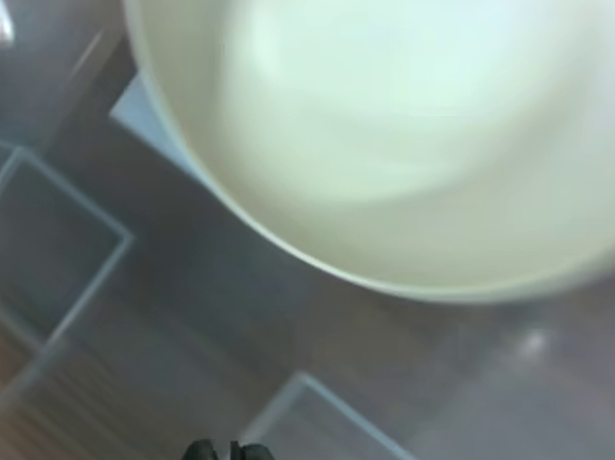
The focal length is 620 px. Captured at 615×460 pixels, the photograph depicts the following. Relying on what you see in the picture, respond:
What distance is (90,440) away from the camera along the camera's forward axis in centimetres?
29.8

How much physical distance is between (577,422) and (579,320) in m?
0.05

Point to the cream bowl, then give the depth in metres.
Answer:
(456, 75), 0.252 metres

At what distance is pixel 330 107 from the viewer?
251mm

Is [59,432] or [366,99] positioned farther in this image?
[59,432]

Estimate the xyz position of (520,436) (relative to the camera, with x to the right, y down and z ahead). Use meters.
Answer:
(0.097, 0.095, 0.294)

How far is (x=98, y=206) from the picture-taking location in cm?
28.6

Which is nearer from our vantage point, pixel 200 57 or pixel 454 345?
pixel 200 57

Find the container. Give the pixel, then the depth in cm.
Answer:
[35,246], 28.9 cm

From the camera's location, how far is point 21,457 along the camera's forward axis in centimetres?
30.0

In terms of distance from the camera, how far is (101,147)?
0.28 meters

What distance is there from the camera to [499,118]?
0.815 ft

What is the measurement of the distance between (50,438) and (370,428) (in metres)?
0.16

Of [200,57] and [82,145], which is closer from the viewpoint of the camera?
[200,57]

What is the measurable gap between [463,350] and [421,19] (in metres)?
0.15

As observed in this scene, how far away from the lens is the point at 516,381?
292mm

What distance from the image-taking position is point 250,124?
0.24 metres

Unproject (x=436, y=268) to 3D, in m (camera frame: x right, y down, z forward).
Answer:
(0.046, 0.014, 0.228)

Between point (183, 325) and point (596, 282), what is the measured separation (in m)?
0.19
